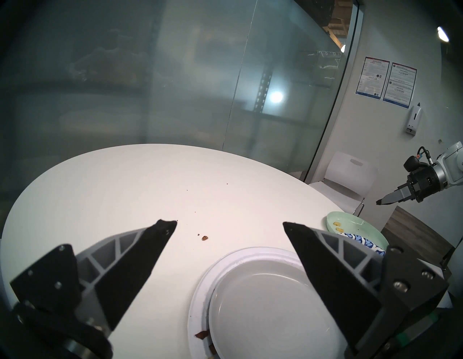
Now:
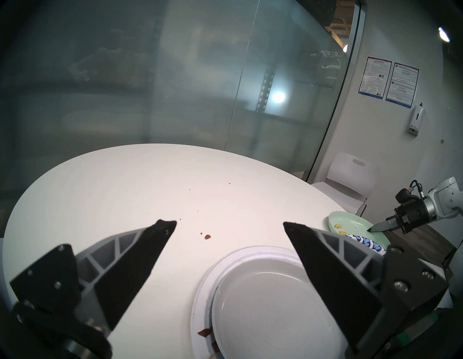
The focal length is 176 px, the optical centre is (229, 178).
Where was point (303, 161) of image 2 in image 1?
[301, 161]
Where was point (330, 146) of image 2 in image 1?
[328, 146]
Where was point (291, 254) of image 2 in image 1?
[289, 255]
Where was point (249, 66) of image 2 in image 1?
[247, 66]
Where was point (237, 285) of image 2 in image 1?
[234, 287]
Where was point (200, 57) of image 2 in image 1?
[198, 57]
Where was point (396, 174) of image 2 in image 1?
[394, 174]
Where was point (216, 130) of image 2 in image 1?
[214, 130]
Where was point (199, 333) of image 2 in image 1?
[196, 335]
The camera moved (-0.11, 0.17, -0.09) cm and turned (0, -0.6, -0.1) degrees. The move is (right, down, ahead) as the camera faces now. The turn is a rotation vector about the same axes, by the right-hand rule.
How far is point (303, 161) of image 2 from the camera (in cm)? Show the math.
Same point in image 1: (301, 161)
Lens distortion: small
Without the rotation = (301, 161) rotated by (0, 0.6, 0.1) degrees = (303, 161)
Disparity in x = 303 - 303 = 0 px, too small to triangulate
Estimated depth: about 190.3 cm
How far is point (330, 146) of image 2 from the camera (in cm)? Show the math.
Same point in image 1: (328, 146)
Lens distortion: small
Without the rotation = (328, 146) rotated by (0, 0.6, 0.1) degrees = (330, 146)
Disparity in x = 330 - 330 = 0 px, too small to triangulate
Estimated depth: about 193.2 cm
